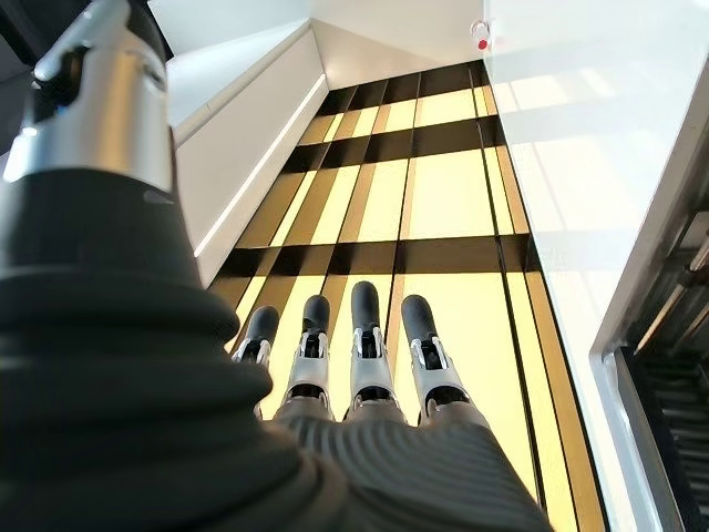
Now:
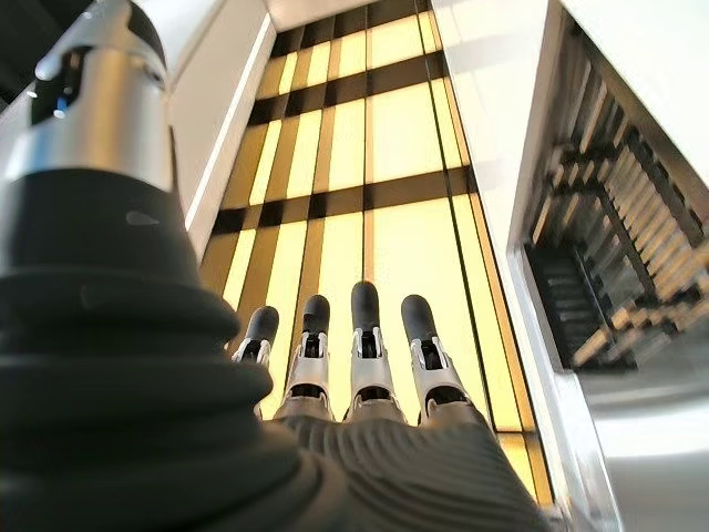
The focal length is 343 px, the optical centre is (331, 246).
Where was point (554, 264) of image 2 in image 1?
[668, 384]
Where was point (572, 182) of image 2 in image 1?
out of view
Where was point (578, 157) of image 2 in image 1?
out of view
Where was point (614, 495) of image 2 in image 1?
out of view
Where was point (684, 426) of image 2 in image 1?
out of view
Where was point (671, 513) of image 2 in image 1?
out of view
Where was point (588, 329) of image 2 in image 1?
out of view
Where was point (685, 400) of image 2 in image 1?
out of view
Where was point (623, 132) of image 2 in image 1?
out of view
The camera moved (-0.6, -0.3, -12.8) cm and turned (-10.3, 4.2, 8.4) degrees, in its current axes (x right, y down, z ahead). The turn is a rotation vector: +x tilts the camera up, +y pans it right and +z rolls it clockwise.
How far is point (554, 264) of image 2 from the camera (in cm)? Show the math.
In image 1: (668, 384)
Lens distortion: small
Corrected for the turn = (668, 384) rotated by (10.3, -4.2, -8.4) degrees = (620, 268)
Disparity in x = 620 − 554 = 66 px
Pixels from centre = 620 − 331 = 289 px
Depth = (focal length × move right − pixels from centre × move ahead) / disparity = (343 × (-0.6) − 289 × (-12.8)) / 66 = (-205.8 − (-3699.2)) / 66 = 3493.4 / 66 = 52.9 cm
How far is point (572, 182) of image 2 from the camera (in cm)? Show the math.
In image 1: out of view, so can't triangulate
Depth by eye ≈ 42.9 cm
